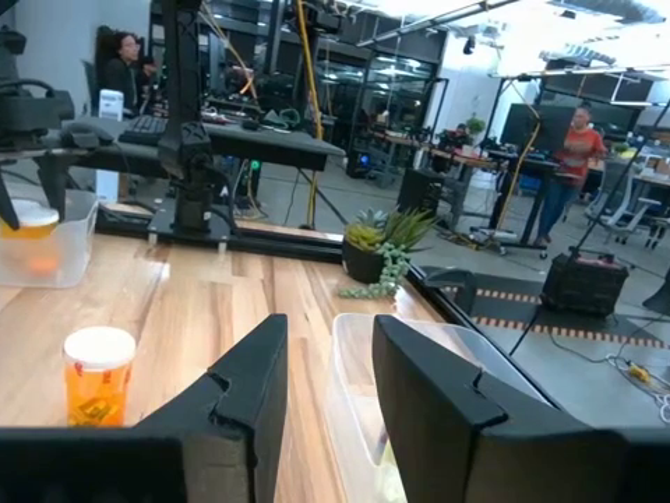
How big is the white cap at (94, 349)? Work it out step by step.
Actual size ≈ 4.6 cm
Opposite edges: (63, 349), (134, 349)
Apparent size = 134 - 63 = 71 px
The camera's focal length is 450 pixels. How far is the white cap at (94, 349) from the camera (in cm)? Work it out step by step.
Depth = focal length * actual size / apparent size = 450 * 4.6 / 71 = 29.2 cm
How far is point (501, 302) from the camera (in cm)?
307.3
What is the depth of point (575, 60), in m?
4.58
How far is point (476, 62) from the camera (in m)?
4.81
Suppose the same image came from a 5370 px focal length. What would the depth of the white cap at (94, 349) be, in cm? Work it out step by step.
Depth = focal length * actual size / apparent size = 5370 * 4.6 / 71 = 347.9 cm
